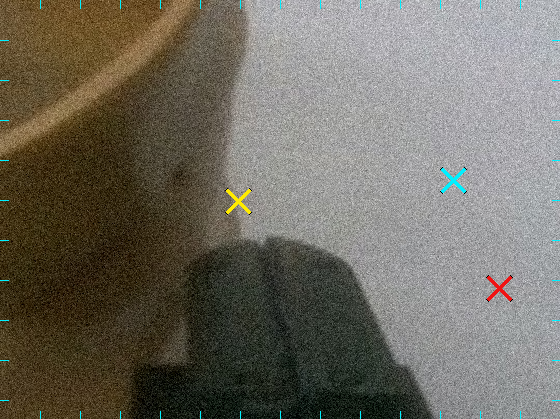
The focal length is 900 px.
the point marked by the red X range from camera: 15.8 cm.
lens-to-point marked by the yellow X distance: 16.7 cm.
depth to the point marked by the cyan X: 17.3 cm.
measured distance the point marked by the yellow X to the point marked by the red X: 4.8 cm.
